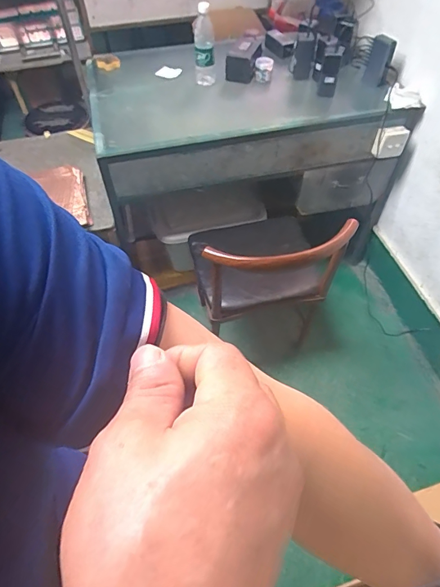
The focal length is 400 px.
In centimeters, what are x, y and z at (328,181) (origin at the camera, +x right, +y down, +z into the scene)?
(36.6, -37.9, 135.2)

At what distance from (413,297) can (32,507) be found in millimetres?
1464

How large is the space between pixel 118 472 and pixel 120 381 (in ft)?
0.22

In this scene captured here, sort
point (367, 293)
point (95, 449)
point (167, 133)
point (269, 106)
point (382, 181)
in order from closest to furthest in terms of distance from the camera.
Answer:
point (95, 449) < point (167, 133) < point (269, 106) < point (382, 181) < point (367, 293)

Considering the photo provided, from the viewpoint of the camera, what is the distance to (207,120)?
117.8 cm

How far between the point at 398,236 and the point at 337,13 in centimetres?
75.6

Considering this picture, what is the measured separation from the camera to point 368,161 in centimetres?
129.3

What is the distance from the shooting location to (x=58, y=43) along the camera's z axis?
5.997ft

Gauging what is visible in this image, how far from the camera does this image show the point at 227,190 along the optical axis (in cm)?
153.6

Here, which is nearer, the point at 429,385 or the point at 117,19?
the point at 429,385

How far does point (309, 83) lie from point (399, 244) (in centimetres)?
64.3

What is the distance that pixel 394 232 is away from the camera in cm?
148.5

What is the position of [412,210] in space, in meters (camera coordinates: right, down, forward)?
(0.657, -0.283, 1.365)

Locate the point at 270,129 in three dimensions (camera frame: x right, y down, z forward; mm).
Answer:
(147, -478, 1164)

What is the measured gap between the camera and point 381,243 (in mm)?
1581

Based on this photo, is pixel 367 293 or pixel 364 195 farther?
pixel 367 293

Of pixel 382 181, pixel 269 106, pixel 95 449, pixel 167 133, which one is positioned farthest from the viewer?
pixel 382 181

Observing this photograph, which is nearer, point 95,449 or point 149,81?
point 95,449

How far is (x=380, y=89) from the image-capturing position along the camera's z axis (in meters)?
1.24

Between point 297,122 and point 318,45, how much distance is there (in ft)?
0.79

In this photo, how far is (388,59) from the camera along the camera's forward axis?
3.924ft

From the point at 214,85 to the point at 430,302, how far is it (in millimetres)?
1005

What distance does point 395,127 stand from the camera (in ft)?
3.98
